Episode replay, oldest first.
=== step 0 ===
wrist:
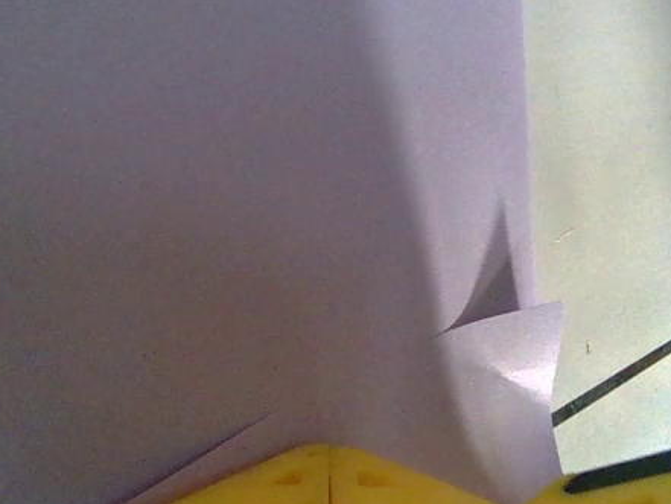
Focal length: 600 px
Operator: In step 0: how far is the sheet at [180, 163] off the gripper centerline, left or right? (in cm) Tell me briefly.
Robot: About 1.8 cm left, I think.
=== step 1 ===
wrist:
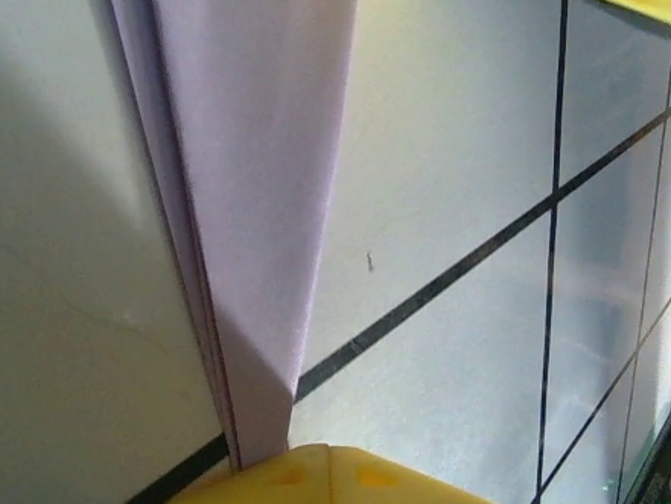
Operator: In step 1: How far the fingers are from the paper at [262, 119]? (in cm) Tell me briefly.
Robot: About 5.5 cm.
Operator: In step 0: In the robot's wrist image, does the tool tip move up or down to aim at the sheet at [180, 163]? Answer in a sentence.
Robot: Shift up, then it points at the sheet at [180, 163].
